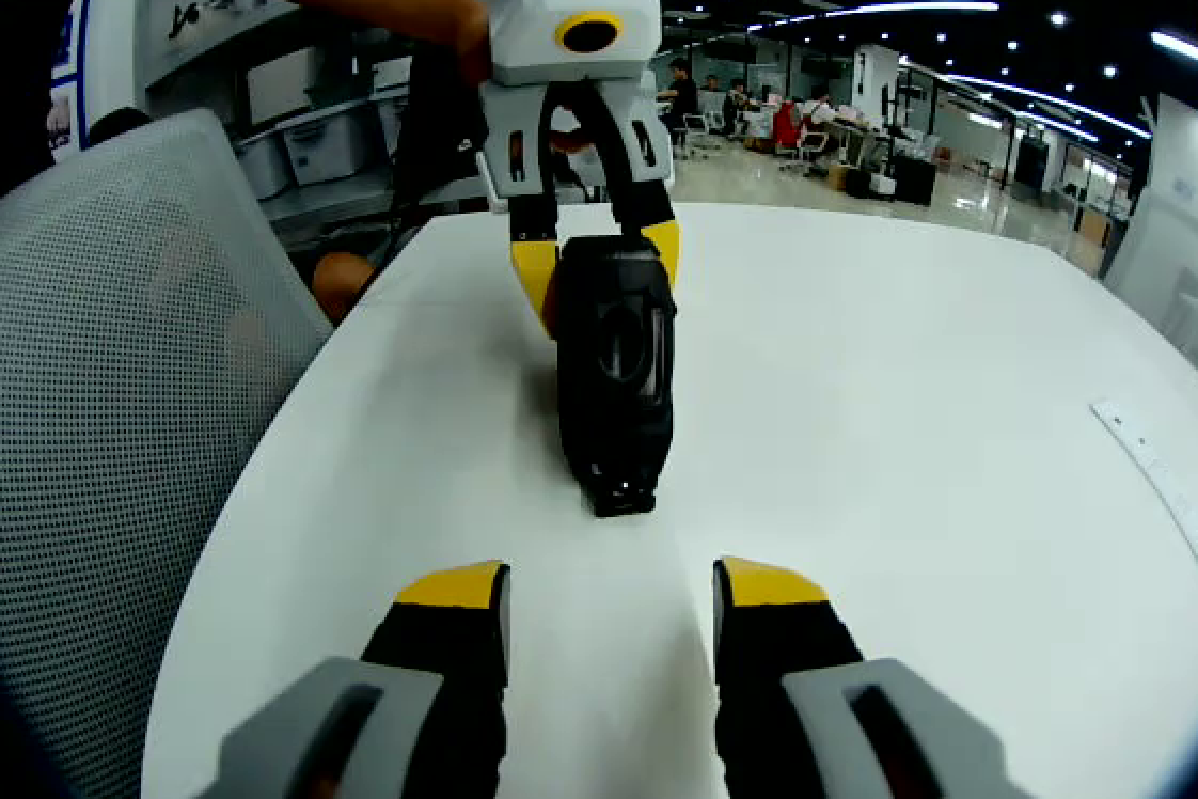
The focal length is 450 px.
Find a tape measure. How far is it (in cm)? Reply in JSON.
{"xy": [618, 379], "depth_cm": 16.3}
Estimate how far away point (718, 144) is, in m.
4.940
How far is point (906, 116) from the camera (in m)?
4.185
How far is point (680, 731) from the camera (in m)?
0.099
